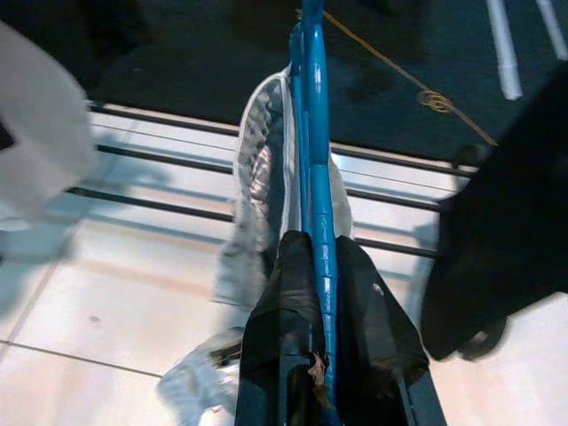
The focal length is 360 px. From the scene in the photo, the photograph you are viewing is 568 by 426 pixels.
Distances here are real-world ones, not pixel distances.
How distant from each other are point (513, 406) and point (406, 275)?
287 millimetres

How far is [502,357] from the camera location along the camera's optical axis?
680mm

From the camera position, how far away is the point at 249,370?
0.062m

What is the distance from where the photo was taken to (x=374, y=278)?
0.074 metres

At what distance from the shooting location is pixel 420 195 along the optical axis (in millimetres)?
881

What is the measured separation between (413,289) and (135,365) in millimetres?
560

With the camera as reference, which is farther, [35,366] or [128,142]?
[128,142]

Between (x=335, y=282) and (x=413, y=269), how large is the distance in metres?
0.755

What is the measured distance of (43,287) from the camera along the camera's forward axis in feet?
2.348

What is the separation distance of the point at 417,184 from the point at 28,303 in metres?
0.895

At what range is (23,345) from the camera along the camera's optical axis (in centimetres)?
66.0

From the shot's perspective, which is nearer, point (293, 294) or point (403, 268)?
point (293, 294)

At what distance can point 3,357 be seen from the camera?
2.132ft

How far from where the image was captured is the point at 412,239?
818 millimetres

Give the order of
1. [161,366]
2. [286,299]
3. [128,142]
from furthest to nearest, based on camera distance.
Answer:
[128,142], [161,366], [286,299]

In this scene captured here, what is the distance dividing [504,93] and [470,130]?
21.2cm

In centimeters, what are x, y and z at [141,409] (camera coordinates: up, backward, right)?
(-34.3, -60.7, -24.3)

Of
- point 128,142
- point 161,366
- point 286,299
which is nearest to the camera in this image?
point 286,299

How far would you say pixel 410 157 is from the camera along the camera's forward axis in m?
0.942

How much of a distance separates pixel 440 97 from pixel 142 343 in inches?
39.71

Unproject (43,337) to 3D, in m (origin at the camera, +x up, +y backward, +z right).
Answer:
(-0.242, -0.668, -0.452)

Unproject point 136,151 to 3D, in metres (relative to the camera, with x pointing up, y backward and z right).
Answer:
(0.143, -0.881, -0.365)

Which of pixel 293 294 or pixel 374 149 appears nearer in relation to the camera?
pixel 293 294
